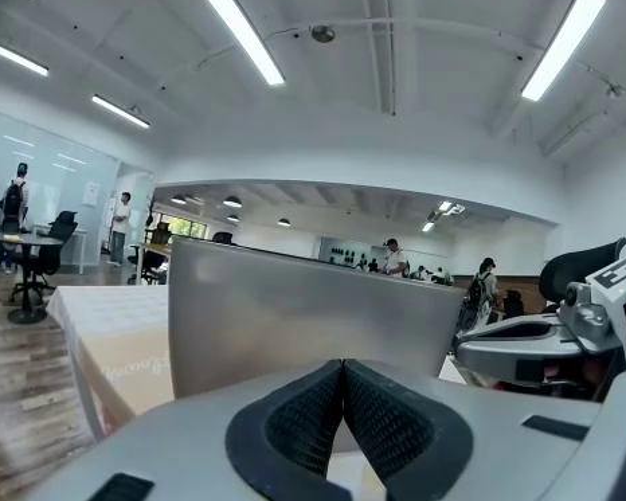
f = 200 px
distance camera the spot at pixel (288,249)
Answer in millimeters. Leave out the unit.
6491
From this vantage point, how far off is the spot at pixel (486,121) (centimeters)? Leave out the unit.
247.3
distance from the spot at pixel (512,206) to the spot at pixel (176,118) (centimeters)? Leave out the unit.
775.2
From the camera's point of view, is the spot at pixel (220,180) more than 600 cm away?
No.
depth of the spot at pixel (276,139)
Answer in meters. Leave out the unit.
3.861
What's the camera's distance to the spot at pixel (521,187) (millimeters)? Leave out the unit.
2292
